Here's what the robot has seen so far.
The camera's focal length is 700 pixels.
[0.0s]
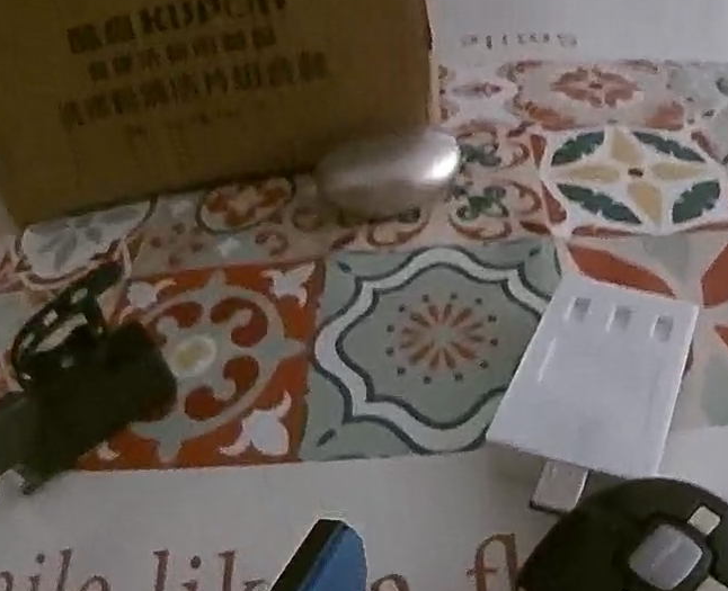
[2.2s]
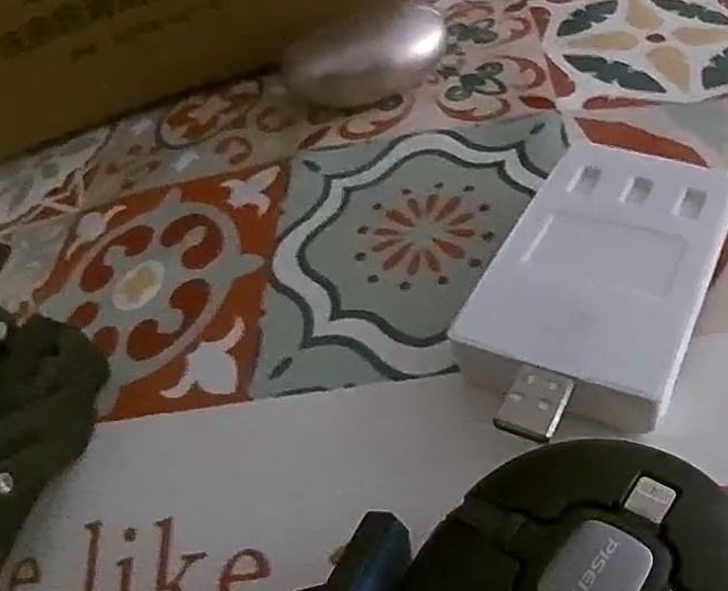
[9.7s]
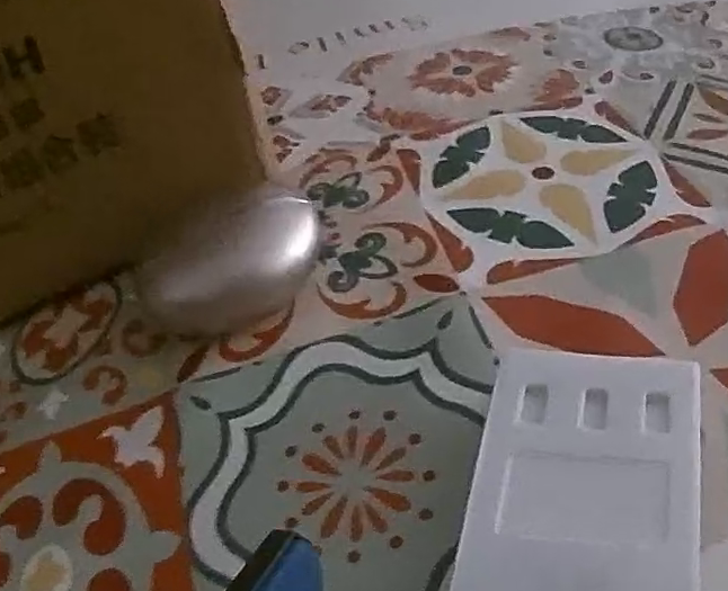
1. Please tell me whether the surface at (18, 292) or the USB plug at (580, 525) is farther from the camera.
the surface at (18, 292)
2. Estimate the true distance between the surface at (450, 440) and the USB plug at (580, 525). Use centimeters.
about 4.7 cm
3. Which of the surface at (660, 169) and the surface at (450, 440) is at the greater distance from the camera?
the surface at (660, 169)
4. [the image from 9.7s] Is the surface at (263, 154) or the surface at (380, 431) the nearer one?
the surface at (380, 431)
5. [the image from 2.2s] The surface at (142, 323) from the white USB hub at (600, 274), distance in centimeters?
about 13.2 cm
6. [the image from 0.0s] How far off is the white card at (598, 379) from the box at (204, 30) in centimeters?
about 21.8 cm
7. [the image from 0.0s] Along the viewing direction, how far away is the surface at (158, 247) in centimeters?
about 31.1 cm
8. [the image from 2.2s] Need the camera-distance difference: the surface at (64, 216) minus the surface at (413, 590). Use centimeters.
about 16.2 cm
